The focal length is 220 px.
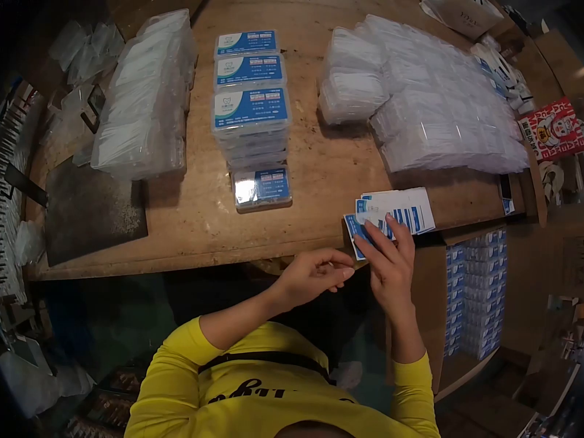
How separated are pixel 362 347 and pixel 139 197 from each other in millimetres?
1147

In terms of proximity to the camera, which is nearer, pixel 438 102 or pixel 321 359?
pixel 438 102

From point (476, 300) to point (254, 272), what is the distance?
0.82m

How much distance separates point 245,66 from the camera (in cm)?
20.1

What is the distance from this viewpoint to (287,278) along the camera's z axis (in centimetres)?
25.9

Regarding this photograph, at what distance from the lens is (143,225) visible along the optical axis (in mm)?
282

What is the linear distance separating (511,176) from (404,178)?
0.51m

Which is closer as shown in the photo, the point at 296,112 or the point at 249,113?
the point at 249,113

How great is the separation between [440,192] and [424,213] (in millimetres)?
79

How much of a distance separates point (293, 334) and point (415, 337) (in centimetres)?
20.3

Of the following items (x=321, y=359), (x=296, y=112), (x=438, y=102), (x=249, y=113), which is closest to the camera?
(x=249, y=113)

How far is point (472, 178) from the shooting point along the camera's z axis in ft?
1.35

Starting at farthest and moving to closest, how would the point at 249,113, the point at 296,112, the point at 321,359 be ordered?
the point at 321,359 → the point at 296,112 → the point at 249,113

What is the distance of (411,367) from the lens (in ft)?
0.86

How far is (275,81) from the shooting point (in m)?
0.21

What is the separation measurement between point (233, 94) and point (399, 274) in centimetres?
28.0

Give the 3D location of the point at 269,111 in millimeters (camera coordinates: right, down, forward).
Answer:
(-24, -105, 201)

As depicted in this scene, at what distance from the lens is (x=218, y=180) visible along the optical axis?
0.31m

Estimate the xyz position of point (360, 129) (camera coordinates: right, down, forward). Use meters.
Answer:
(0.119, -0.162, 0.363)

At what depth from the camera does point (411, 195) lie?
35.4cm

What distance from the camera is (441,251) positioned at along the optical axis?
19.84 inches

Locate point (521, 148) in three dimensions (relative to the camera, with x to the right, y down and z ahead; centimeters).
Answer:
(54.6, -18.7, 30.2)
